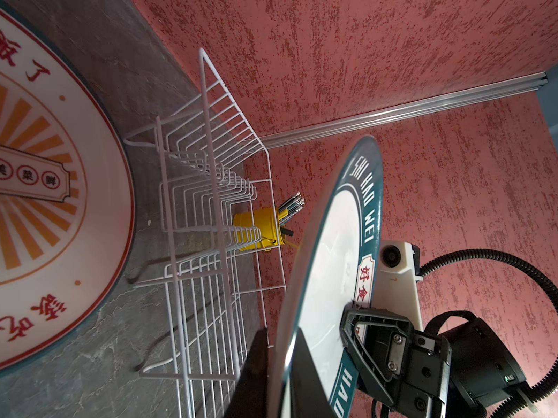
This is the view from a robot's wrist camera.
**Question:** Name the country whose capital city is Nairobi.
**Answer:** Kenya

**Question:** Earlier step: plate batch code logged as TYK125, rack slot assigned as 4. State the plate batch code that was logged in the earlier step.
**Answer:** TYK125

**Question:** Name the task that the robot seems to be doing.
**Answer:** Putting plates in a rack

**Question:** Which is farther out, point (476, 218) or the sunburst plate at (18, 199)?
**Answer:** Point (476, 218).

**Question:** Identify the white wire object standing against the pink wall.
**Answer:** It is a wire dish rack.

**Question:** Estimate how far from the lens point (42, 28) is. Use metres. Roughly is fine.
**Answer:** ~0.20m.

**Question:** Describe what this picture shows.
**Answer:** A robotic gripper holds a round plate with a dark green rim near a white wire rack on a grey surface, with another decorated plate to the left and a textured pink wall behind.

